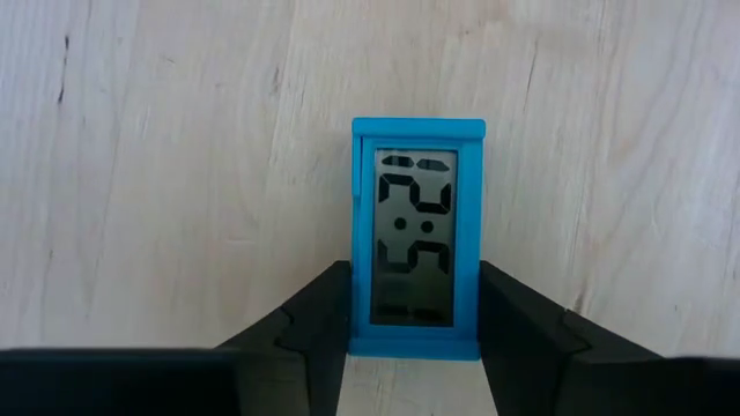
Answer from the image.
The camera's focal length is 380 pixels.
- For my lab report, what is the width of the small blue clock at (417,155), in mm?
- 32 mm.
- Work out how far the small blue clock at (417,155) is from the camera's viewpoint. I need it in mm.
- 98 mm.
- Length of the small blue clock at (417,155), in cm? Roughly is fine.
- 6 cm.
